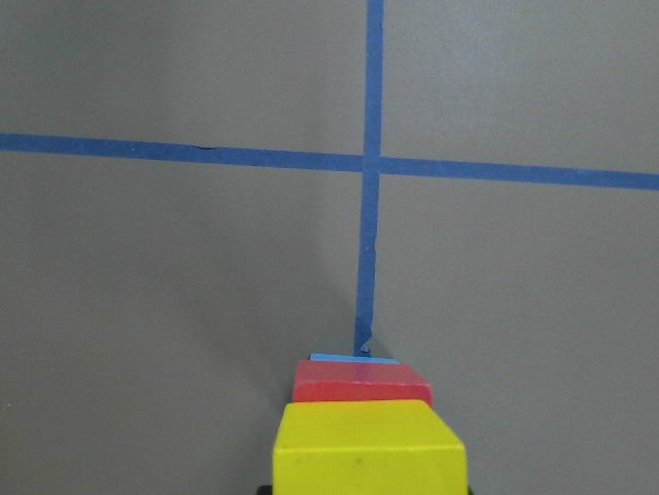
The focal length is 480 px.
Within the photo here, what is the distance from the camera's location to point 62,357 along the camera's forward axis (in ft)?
0.868

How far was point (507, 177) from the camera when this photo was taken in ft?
0.922

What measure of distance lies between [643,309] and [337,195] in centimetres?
19.1

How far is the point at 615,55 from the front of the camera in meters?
0.288

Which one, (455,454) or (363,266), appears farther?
(363,266)

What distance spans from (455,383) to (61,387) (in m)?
0.220

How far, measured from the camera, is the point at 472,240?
278 millimetres

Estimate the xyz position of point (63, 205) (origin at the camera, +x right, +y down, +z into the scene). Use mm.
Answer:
(-151, -25, 270)

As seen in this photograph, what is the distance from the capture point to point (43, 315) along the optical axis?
0.266 metres

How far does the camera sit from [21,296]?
0.266 meters

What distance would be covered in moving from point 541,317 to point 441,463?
17.1 centimetres

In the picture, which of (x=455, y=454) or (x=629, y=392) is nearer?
(x=455, y=454)

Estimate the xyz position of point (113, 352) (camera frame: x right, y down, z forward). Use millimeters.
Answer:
(-120, 57, 266)

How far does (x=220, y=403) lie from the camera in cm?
26.7

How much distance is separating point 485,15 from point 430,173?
4.02 inches

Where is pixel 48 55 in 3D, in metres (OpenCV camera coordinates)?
(-0.162, -0.112, 0.275)

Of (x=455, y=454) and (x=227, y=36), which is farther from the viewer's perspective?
(x=227, y=36)

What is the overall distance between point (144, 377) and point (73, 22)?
0.209 m

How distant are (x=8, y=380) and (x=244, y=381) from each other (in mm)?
130

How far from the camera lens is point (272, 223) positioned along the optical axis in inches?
10.79

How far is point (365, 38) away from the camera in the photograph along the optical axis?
0.928 ft
